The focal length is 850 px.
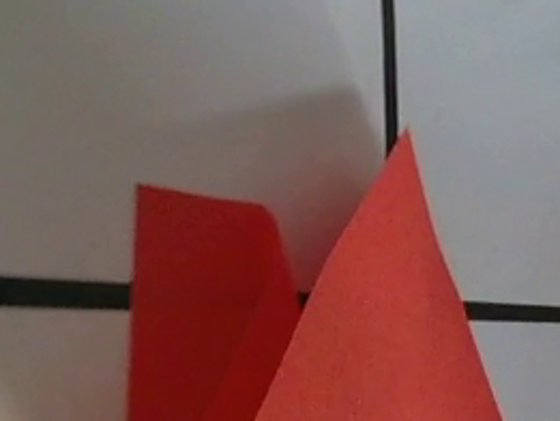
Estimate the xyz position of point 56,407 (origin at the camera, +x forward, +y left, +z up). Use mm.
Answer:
(114, 29, -26)

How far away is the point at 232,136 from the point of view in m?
0.140

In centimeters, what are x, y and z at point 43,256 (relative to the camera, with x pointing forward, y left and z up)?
(11.6, 3.1, -0.6)

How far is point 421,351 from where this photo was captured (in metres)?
0.144

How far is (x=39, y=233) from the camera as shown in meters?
0.117

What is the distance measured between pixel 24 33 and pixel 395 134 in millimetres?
72

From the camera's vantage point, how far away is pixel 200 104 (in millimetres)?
136

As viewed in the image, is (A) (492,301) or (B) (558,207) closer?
(A) (492,301)

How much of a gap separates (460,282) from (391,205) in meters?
0.035

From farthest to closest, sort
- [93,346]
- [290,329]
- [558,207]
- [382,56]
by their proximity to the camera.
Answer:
[558,207], [382,56], [290,329], [93,346]

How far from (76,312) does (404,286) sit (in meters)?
0.055

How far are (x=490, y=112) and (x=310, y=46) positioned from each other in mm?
53

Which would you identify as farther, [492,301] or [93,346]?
[492,301]

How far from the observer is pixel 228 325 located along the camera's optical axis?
0.133m

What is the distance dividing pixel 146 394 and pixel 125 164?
0.108ft

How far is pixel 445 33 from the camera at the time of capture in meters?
0.179

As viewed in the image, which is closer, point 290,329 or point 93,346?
point 93,346

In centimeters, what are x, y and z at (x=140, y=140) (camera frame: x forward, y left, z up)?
(12.8, 2.0, 1.0)

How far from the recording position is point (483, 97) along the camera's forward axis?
18.5 cm

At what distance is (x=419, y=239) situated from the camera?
0.149 meters

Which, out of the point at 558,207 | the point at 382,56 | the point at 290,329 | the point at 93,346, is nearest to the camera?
the point at 93,346

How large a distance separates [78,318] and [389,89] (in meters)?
0.077

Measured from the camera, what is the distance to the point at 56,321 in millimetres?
116
